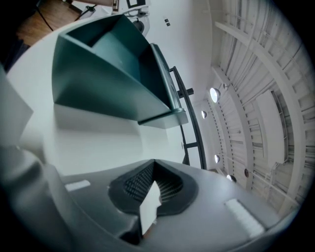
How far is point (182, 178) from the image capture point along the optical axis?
0.189 feet

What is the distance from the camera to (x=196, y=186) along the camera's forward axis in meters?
0.044

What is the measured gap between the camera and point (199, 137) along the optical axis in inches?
35.81

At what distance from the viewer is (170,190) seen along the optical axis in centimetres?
7.2

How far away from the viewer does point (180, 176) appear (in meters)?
0.061

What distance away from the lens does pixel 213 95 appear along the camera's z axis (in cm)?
195.0

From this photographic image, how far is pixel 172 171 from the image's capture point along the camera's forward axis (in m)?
0.076
